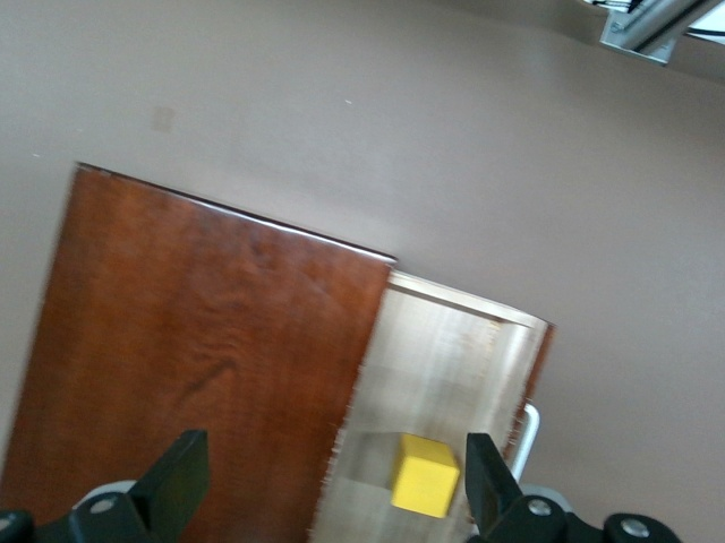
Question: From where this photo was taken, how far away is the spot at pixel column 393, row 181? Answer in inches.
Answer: 21.0

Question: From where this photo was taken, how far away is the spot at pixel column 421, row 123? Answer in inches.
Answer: 20.7

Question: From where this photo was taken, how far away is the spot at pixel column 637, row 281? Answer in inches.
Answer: 21.0

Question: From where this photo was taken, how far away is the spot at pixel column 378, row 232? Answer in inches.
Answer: 21.2

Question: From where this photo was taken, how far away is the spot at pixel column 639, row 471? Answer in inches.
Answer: 21.6

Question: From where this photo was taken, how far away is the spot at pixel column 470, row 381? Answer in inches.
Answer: 16.9

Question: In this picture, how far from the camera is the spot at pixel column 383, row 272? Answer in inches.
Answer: 13.1

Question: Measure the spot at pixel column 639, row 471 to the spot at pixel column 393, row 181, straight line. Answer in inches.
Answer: 18.8

